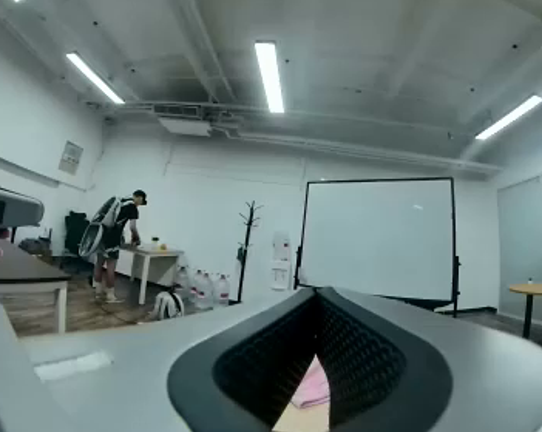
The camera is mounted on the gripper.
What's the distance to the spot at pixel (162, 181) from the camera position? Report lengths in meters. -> 4.37 m
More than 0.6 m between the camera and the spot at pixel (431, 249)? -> Yes
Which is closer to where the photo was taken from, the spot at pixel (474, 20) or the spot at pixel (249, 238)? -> The spot at pixel (474, 20)
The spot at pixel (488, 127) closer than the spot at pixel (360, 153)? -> Yes
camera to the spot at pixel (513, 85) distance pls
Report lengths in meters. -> 1.94 m
